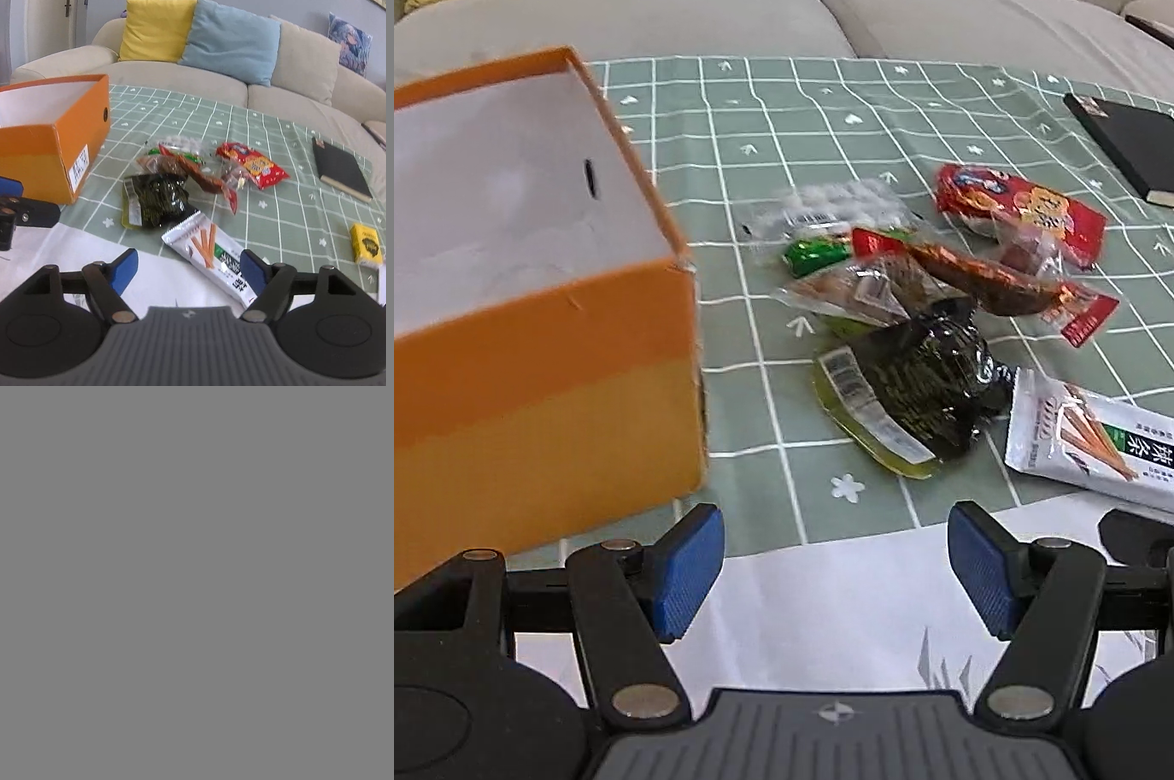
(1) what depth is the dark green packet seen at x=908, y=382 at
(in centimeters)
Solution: ~27.8cm
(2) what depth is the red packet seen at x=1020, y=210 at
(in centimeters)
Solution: ~37.1cm
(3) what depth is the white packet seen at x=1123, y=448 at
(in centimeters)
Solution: ~26.8cm
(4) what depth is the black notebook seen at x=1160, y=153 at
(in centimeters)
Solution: ~49.8cm
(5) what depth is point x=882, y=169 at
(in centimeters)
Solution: ~44.4cm
